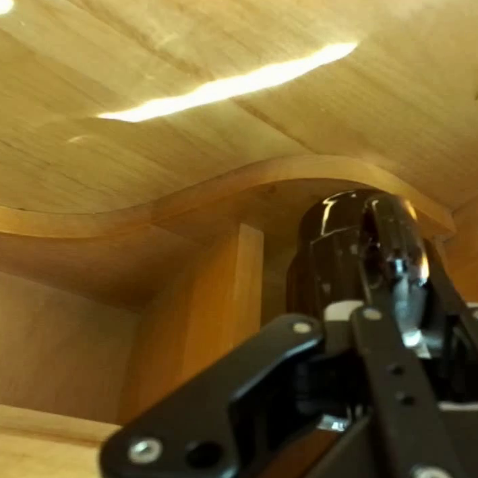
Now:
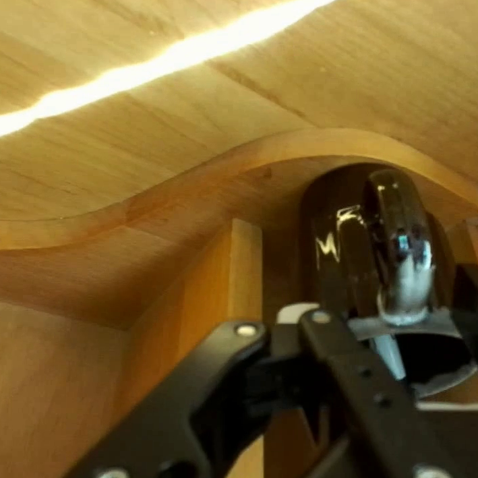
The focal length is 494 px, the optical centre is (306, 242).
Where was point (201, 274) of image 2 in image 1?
[210, 268]
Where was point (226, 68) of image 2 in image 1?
[245, 104]
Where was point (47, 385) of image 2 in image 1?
[70, 355]
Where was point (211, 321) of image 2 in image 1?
[218, 309]
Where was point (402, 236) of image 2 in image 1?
moved
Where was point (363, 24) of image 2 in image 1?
[356, 78]
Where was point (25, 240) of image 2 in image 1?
[63, 230]
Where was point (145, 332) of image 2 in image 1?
[157, 315]
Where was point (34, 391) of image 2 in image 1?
[59, 359]
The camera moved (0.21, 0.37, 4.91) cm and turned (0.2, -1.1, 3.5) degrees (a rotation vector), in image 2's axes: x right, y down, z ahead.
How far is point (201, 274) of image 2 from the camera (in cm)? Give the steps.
Match in image 1: (210, 268)
Lens distortion: small
Without the rotation = (210, 268) rotated by (-0.2, 1.1, -3.5) degrees = (222, 275)
Shift in x = 222 - 201 = 21 px
Pixels from centre = 222 - 306 = -84 px
Depth = (focal length * move right - pixels from centre * move ahead) / shift = (494 * 0.21 - (-84) * 4.91) / 21 = (103.74 - (-412.44)) / 21 = 516.18 / 21 = 24.6 cm
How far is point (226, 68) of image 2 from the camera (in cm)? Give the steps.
Match in image 1: (245, 104)
Lens distortion: small
Without the rotation = (245, 104) rotated by (-0.2, 1.1, -3.5) degrees = (246, 110)
Shift in y = 110 - 68 = 42 px
Pixels from centre = 110 - 242 = -132 px
Depth = (focal length * move down - pixels from centre * move ahead) / shift = (494 * 0.37 - (-132) * 4.91) / 42 = (182.78 - (-648.12)) / 42 = 830.9 / 42 = 19.8 cm
